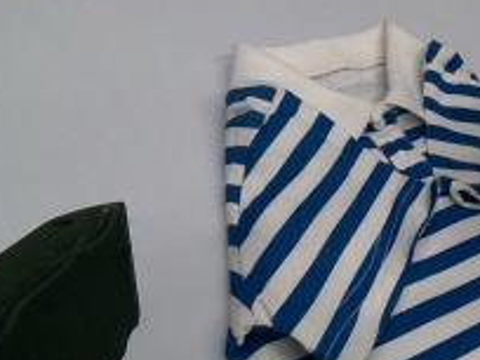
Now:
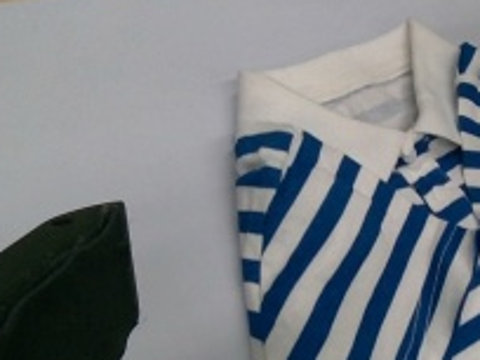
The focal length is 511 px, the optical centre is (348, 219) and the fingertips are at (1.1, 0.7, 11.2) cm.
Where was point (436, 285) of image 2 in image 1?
[396, 224]
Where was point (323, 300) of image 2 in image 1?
[294, 218]
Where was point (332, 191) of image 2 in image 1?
[308, 137]
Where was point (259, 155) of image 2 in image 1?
[246, 102]
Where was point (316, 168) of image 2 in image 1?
[295, 117]
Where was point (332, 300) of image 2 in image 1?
[302, 220]
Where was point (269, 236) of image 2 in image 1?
[250, 166]
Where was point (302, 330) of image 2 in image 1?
[273, 237]
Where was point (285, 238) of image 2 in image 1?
[265, 169]
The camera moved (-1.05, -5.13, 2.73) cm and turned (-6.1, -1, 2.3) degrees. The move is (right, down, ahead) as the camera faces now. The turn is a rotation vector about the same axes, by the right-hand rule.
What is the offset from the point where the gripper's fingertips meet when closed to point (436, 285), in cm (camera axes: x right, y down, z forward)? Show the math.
Match in image 1: (396, 224)
Lens distortion: small
Corrected for the turn = (396, 224) rotated by (6.1, 1, -2.3) degrees = (404, 167)
Parallax in y = 167 − 285 = -118 px
Pixels from centre = 167 − 219 = -52 px
Depth = (focal length × move down − pixels from centre × move ahead) / parallax = (511 × (-5.13) − (-52) × 2.73) / (-118) = (-2621.43 − (-141.96)) / (-118) = -2479.47 / (-118) = 21.0 cm
Right of the camera = (x − centre x) × depth / focal length = (436 − 348) × 21.0 / 511 = 3.6 cm
Down from the camera = (y − centre y) × depth / focal length = (285 − 219) × 21.0 / 511 = 2.7 cm
From the fingertips = (right, down, depth) − fingertips = (3.6, 2.7, 21.0) − (1.1, 0.7, 11.2) = (2.5, 2.0, 9.8) cm
Between the fingers? no
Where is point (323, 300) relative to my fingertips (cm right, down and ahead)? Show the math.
Match in image 1: (294, 218)
Lens distortion: small
Corrected for the turn = (294, 218) rotated by (6.1, 1, -2.3) degrees = (302, 165)
Parallax in y = 165 − 300 = -135 px
Pixels from centre = 165 − 219 = -54 px
Depth = (focal length × move down − pixels from centre × move ahead) / parallax = (511 × (-5.13) − (-54) × 2.73) / (-135) = (-2621.43 − (-147.42)) / (-135) = -2474.01 / (-135) = 18.3 cm
Right of the camera = (x − centre x) × depth / focal length = (323 − 348) × 18.3 / 511 = -0.9 cm
Down from the camera = (y − centre y) × depth / focal length = (300 − 219) × 18.3 / 511 = 2.9 cm
From the fingertips = (right, down, depth) − fingertips = (-0.9, 2.9, 18.3) − (1.1, 0.7, 11.2) = (-2.0, 2.2, 7.1) cm
Between the fingers? no
